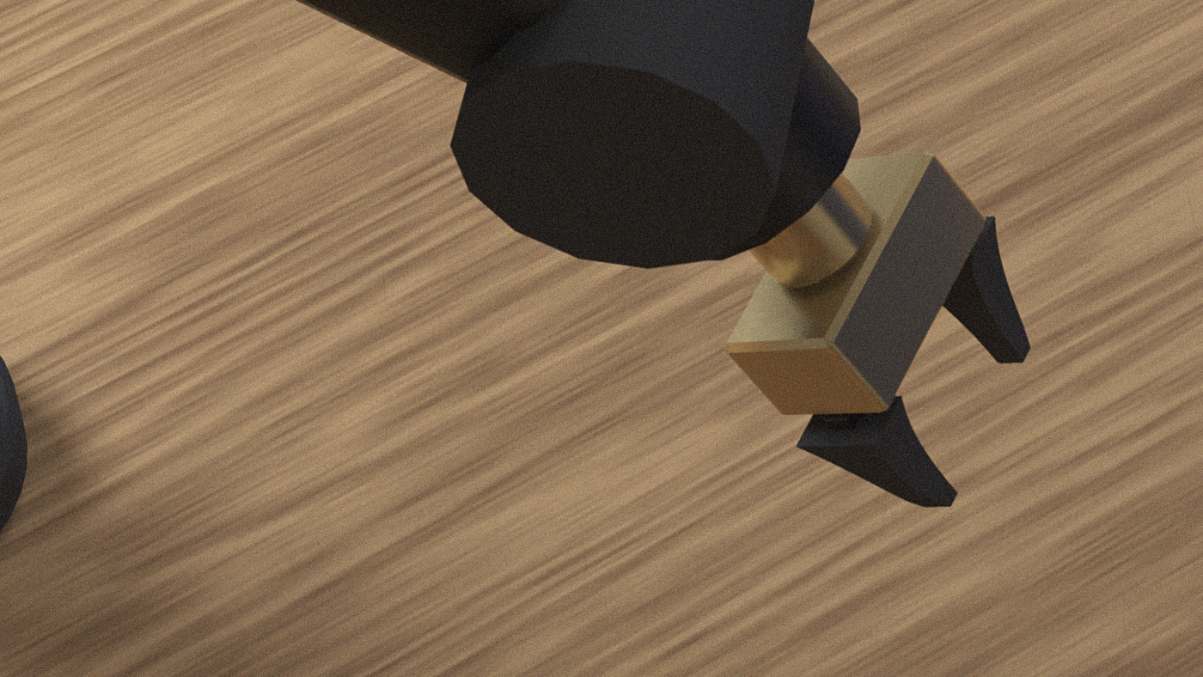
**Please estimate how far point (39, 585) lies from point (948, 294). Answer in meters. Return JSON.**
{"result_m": 0.42}

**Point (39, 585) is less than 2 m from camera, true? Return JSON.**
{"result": true}

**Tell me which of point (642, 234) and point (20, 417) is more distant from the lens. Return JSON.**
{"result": "point (20, 417)"}

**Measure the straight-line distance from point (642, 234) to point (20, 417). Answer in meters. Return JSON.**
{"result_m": 0.38}

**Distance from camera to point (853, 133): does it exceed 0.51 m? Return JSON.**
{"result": true}

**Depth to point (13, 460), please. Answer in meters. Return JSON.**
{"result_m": 1.44}

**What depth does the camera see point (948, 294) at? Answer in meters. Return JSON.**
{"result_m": 1.24}

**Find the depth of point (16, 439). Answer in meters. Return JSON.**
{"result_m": 1.44}

